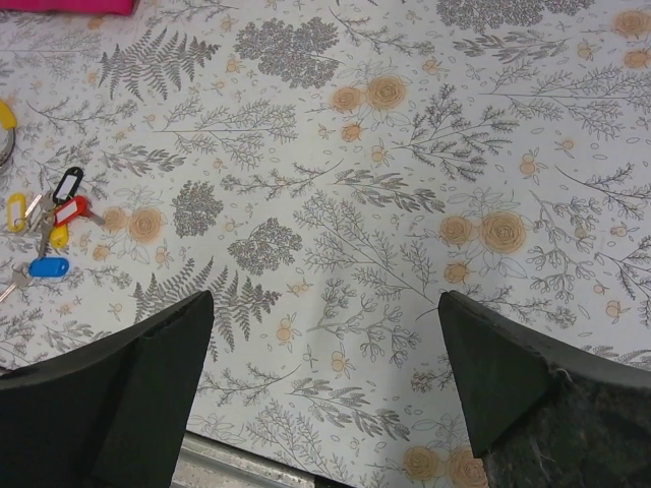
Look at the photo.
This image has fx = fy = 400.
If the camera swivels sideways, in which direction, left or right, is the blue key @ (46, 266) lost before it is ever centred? right
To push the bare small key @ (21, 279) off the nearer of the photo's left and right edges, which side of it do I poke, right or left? right
